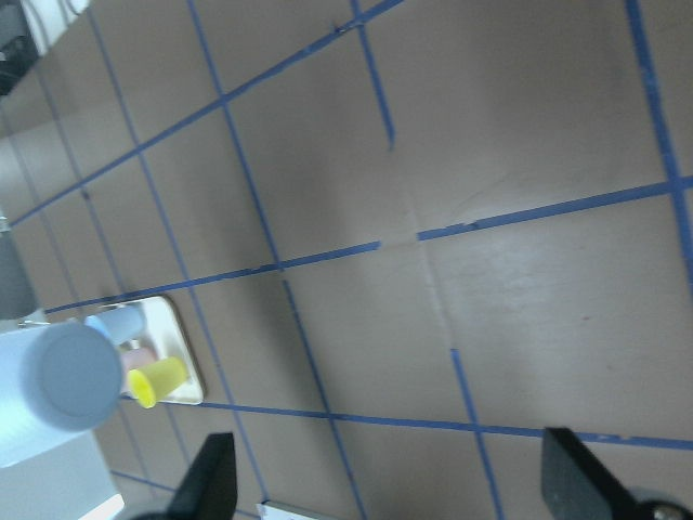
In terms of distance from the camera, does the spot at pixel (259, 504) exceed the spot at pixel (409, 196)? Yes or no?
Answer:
Yes.
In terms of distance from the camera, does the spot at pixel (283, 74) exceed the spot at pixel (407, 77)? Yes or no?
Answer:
Yes.
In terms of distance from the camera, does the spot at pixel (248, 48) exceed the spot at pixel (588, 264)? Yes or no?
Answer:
Yes.
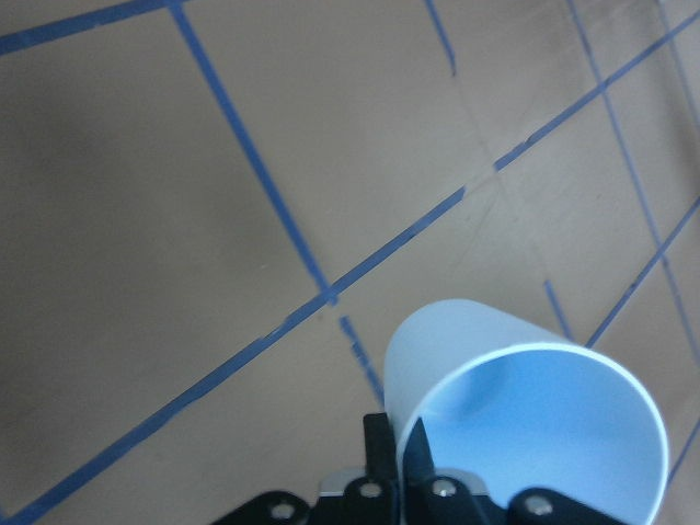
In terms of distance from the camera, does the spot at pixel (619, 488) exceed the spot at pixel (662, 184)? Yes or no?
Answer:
No.
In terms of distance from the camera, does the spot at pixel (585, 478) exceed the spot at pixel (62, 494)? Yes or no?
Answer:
No.
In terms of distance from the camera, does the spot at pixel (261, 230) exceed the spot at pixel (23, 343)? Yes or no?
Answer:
Yes.
